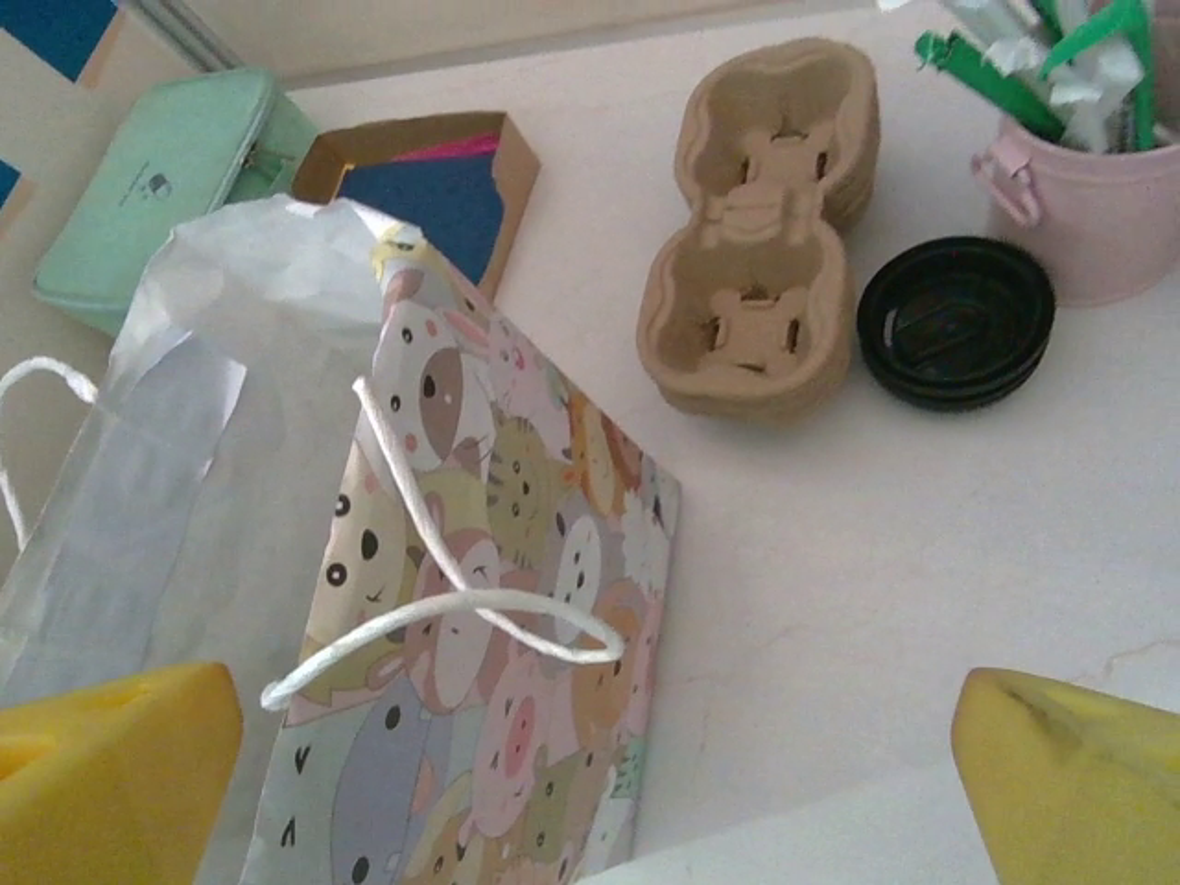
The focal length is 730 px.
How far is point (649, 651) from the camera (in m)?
0.361
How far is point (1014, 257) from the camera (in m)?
0.359
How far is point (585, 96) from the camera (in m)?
0.596
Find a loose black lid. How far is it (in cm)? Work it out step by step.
Location: (959, 318)
Endpoints: (955, 236), (955, 412)
Span in pixels = 412 - 236 = 176 px
Actual span ~ 9.3 cm
Distance = focal length * actual span / span in pixels = 730 * 9.3 / 176 = 38.6 cm
